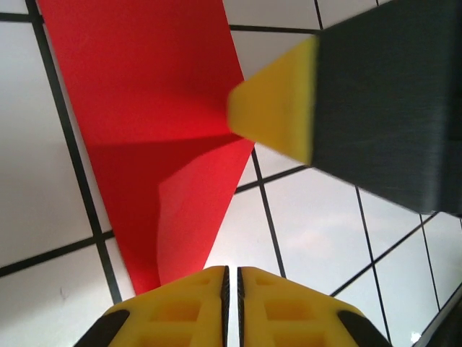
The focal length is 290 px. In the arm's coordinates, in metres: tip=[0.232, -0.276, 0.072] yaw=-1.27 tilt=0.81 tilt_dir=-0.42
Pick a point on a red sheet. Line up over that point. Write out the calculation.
Red sheet: pixel (149, 66)
Where the gripper would land: (162, 253)
Error right in the picture ≈ -0.010 m
Error up in the picture ≈ 0.096 m
Picture right, in the arm's axes = (cos(yaw), sin(yaw)) = (cos(-1.27), sin(-1.27)) = (0.296, -0.955)
Picture up, in the arm's axes = (-sin(yaw), cos(yaw)) = (0.955, 0.296)
Move = error right × picture right + error up × picture up = -0.010 × (0.296, -0.955) + 0.096 × (0.955, 0.296) = (0.089, 0.038) m
Goal = tip + move = (0.232, -0.276) + (0.089, 0.038) = (0.321, -0.238) m
Length of the move = √(0.089² + 0.038²) = 0.097 m
Lined up already (within 0.02 m)? 0.097 ≥ 0.02, so no
